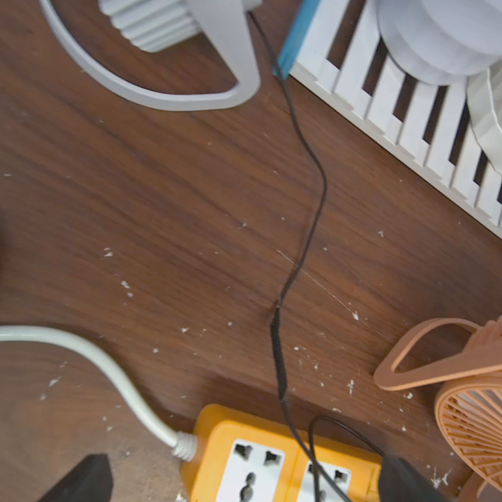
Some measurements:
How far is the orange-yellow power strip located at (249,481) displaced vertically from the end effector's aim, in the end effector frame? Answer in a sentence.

You need 8.8 cm down.

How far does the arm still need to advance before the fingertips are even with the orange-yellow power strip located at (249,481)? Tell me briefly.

Roughly 4.9 cm ahead of the tips.

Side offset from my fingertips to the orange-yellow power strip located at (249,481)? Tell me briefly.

Should be 0.4 cm to the right.

